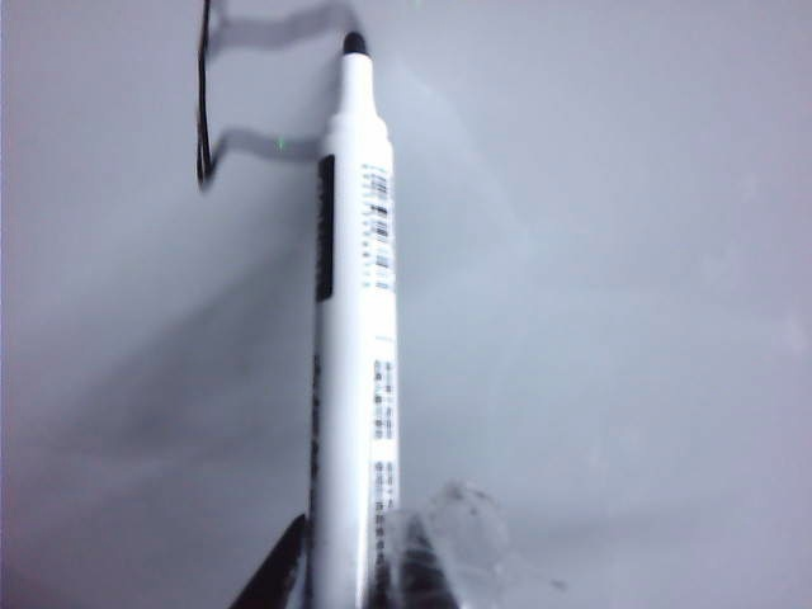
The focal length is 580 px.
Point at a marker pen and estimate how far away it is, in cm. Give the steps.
Position in the image: (353, 449)
Edge pixels: (316, 320), (395, 322)
Span in the image = √((395 - 316)² + (322 - 320)²) = 79 px
Physical span ≈ 1.4 cm
Depth = focal length · physical span / span in the image = 580 · 1.4 / 79 = 10.3 cm
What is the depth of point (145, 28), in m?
0.139
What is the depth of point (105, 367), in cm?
19.8
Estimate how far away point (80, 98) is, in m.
0.152
